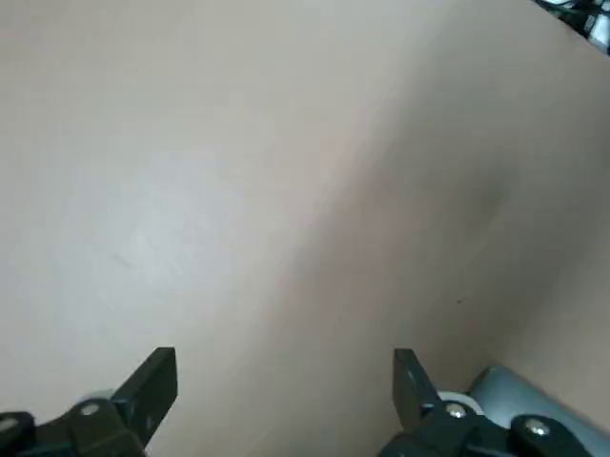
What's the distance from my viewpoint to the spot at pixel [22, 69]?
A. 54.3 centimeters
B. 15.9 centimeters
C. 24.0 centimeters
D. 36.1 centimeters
D. 36.1 centimeters
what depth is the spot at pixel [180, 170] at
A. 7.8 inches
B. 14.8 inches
B. 14.8 inches
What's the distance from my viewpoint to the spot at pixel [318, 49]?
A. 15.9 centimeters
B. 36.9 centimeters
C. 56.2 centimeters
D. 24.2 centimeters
B. 36.9 centimeters
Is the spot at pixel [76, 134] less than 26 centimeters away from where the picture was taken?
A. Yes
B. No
B. No
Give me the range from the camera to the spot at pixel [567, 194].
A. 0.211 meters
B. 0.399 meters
B. 0.399 meters
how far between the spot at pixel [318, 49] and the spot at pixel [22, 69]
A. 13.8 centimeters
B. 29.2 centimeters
B. 29.2 centimeters
